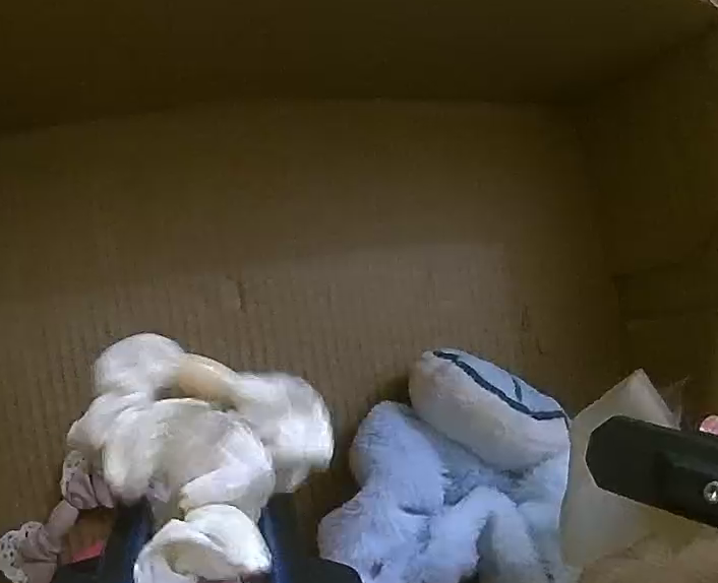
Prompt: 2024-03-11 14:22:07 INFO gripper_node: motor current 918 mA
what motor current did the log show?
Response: 918 mA

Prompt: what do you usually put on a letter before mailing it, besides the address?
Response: a postage stamp

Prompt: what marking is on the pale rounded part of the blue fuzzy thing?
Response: dark blue curved line

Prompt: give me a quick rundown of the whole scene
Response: The view looks into a brown cardboard box with most of the items gathered along the bottom of the frame. A bunched white fabric item sits at the dark gripper on the left, with a fuzzy light blue plush next to it. A pale translucent item and a black bar-like part are on the right.

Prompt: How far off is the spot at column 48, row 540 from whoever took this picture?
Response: It's about 16.0 centimetres away.

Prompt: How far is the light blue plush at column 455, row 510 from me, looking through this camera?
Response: 17.2 centimetres or so.

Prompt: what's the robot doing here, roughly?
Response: picking soft items from a box

